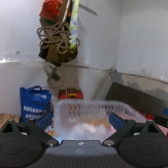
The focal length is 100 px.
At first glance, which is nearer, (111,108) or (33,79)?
(111,108)

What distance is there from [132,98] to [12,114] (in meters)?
1.286

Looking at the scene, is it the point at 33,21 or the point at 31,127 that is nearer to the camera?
the point at 31,127

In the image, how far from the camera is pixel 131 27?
1078mm

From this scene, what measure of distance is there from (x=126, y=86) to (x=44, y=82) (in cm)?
94.7

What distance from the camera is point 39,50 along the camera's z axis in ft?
2.344

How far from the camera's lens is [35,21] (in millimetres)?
619

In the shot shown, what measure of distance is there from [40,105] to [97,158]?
2.390ft

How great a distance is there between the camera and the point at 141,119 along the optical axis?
0.274 meters

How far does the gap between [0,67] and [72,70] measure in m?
0.672

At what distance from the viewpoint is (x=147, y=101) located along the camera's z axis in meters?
0.879

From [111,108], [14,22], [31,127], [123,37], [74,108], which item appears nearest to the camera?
[31,127]

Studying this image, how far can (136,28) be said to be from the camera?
1015mm

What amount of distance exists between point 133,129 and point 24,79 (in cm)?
82.7

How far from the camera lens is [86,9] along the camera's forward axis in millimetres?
857

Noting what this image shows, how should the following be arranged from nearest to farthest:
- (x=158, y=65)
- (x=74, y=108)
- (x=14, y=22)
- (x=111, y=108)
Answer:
(x=74, y=108) < (x=111, y=108) < (x=14, y=22) < (x=158, y=65)

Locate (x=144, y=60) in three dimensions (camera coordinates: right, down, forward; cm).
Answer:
(72.8, -30.2, 97.9)

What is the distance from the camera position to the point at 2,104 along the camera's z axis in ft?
1.975

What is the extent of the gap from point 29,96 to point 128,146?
73.5cm

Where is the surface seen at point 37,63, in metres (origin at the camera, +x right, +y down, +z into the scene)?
(-0.386, -0.182, 0.734)

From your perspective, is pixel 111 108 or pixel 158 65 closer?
pixel 111 108

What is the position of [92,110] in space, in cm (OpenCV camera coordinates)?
(3.5, 10.7, 37.2)

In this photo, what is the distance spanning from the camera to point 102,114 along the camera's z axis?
0.386m
